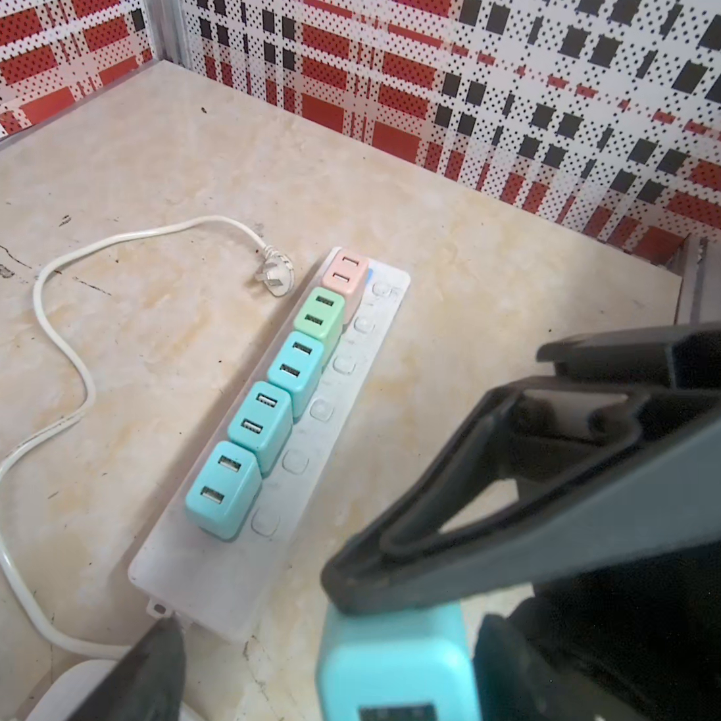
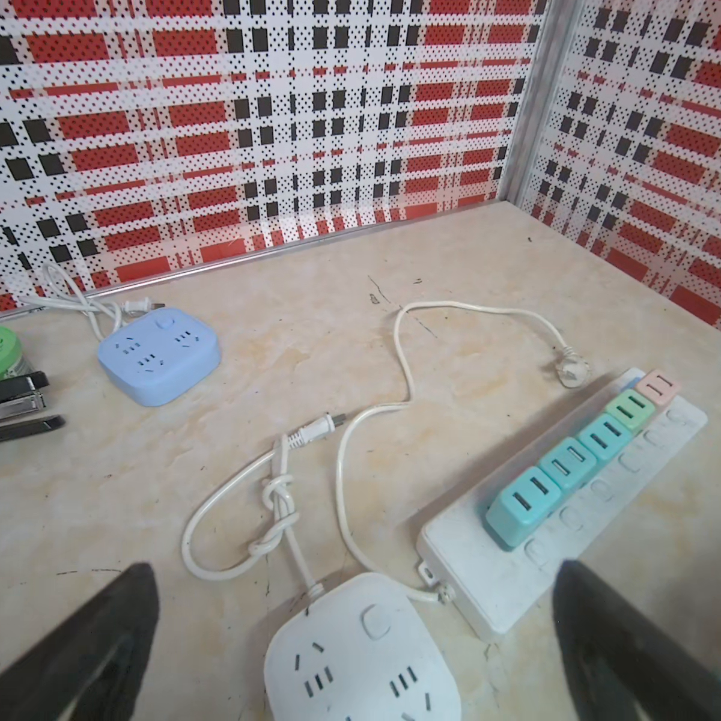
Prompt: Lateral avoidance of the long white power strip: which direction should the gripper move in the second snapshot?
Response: left

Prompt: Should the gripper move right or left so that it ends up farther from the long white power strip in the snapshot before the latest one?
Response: right

